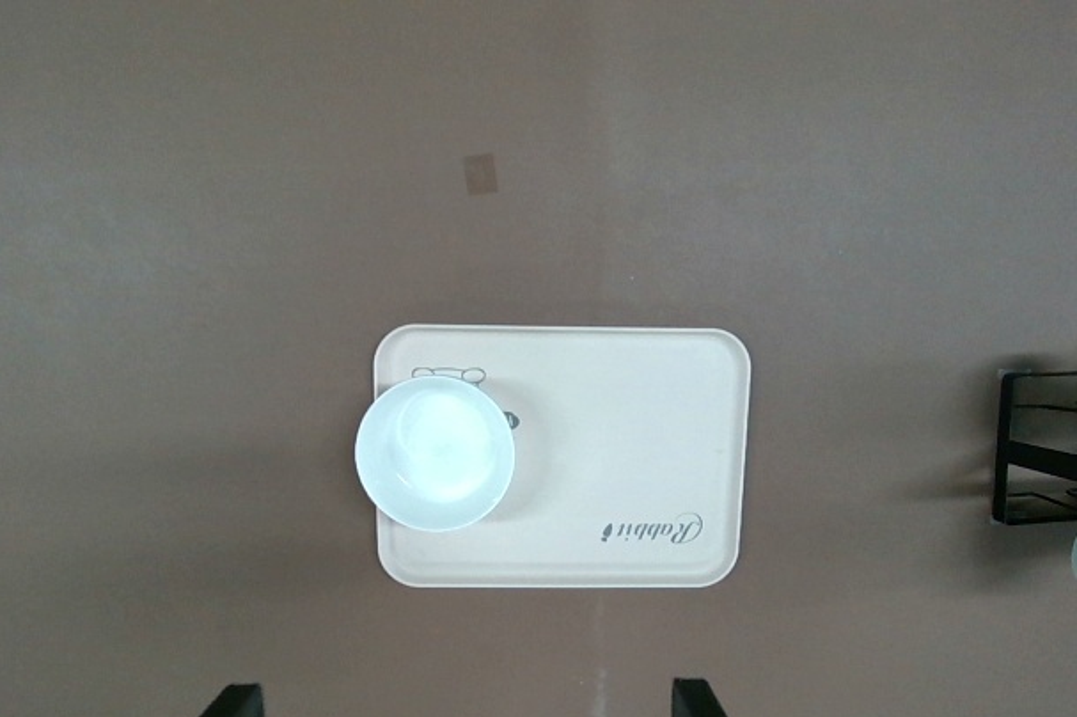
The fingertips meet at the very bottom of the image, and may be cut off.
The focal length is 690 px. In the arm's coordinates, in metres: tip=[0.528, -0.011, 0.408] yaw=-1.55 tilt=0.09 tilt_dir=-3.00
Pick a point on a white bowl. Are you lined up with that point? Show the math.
White bowl: at (437, 451)
Where the gripper would land: (495, 427)
Offset right in the image ≈ -0.047 m
Offset up in the image ≈ -0.021 m
Image right, in the arm's axes = (cos(yaw), sin(yaw)) = (cos(-1.55), sin(-1.55)) = (0.021, -1.000)
Image up, in the arm's axes = (-sin(yaw), cos(yaw)) = (1.000, 0.021)
Move = offset right * image right + offset up * image up = -0.047 * (0.021, -1.000) + (-0.021) * (1.000, 0.021) = (-0.022, 0.047) m
New position = tip + move = (0.528, -0.011) + (-0.022, 0.047) = (0.506, 0.036) m
Length of the move = sqrt((-0.022)^2 + 0.047^2) = 0.052 m
Lined up (within 0.02 m)? 0.052 >= 0.02, so no
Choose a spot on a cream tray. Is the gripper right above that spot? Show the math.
Cream tray: at (632, 444)
Where the gripper would land: (495, 427)
Offset right in the image ≈ 0.113 m
Offset up in the image ≈ -0.022 m
Image right, in the arm's axes = (cos(yaw), sin(yaw)) = (cos(-1.55), sin(-1.55)) = (0.021, -1.000)
Image up, in the arm's axes = (-sin(yaw), cos(yaw)) = (1.000, 0.021)
Move = offset right * image right + offset up * image up = 0.113 * (0.021, -1.000) + (-0.022) * (1.000, 0.021) = (-0.020, -0.113) m
New position = tip + move = (0.528, -0.011) + (-0.020, -0.113) = (0.508, -0.124) m
Length of the move = sqrt((-0.020)^2 + (-0.113)^2) = 0.115 m
Lined up (within 0.02 m)? 0.115 >= 0.02, so no
